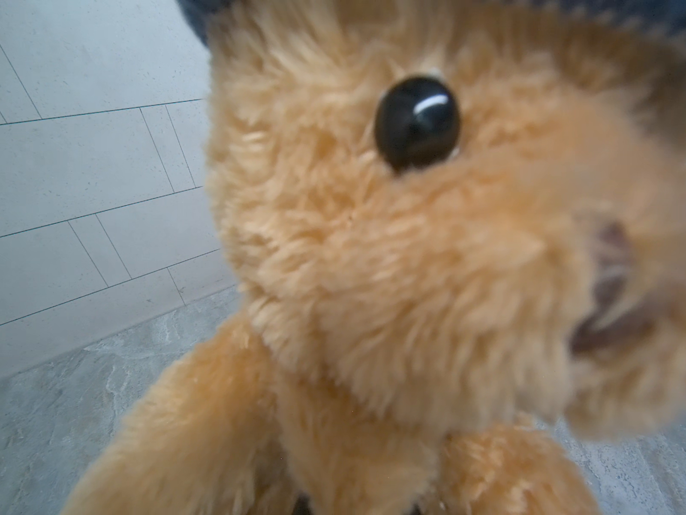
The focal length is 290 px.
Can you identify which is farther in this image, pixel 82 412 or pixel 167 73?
pixel 167 73

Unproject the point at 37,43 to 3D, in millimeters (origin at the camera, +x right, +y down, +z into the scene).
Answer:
(-410, -270, 422)

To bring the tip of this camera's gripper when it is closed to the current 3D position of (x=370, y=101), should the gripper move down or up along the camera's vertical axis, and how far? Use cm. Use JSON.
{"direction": "up", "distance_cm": 8.3}

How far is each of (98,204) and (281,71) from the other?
0.60 metres

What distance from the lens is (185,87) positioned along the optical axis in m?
0.52

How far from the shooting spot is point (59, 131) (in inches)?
17.92

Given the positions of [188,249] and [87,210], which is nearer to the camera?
[87,210]

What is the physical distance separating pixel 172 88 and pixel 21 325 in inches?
17.58

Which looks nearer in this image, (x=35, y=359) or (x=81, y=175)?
(x=81, y=175)

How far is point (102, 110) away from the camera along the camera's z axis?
1.549 ft

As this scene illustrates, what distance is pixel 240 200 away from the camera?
0.07m

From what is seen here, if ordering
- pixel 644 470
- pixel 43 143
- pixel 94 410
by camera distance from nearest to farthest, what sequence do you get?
pixel 644 470 < pixel 94 410 < pixel 43 143

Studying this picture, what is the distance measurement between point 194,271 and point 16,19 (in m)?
0.40

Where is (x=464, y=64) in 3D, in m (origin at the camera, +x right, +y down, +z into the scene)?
(0.021, -0.031, 0.051)

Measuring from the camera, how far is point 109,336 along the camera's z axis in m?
0.57

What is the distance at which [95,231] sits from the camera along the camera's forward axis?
51.1cm

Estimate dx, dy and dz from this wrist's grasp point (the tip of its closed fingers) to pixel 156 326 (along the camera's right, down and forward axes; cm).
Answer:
(-34.9, 6.4, 45.3)

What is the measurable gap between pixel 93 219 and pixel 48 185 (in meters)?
0.07

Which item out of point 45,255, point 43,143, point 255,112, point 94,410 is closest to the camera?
point 255,112

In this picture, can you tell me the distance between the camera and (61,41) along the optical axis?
17.02 inches

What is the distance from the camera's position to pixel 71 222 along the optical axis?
0.49m

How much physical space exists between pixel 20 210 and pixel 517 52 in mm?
659

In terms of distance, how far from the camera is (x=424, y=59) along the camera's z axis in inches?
2.05

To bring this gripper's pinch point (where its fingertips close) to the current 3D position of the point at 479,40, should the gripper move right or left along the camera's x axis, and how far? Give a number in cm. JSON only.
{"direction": "right", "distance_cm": 2.0}

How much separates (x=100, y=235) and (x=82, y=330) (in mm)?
174

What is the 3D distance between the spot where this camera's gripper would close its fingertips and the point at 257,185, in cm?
7.9

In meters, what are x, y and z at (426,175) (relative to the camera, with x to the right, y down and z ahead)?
(0.015, -0.014, 0.052)
